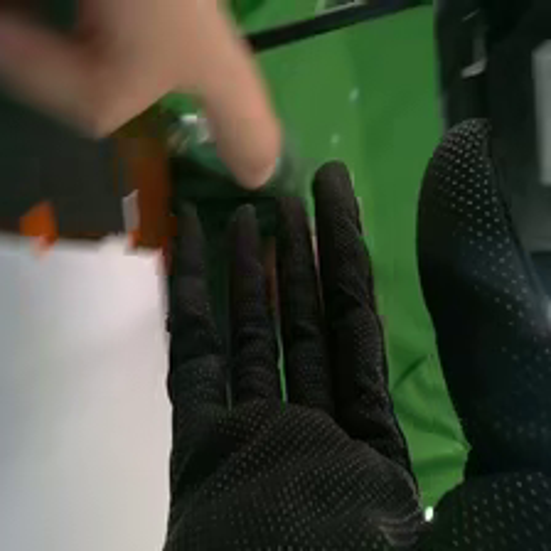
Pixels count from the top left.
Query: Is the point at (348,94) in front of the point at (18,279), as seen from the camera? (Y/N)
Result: N.
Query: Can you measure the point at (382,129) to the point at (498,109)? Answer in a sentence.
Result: It's about 1.04 m.
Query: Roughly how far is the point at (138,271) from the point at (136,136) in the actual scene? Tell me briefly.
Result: Close to 0.10 m.
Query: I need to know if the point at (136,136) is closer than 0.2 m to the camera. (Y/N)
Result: N.
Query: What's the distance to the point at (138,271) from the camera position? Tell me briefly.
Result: About 0.33 m.
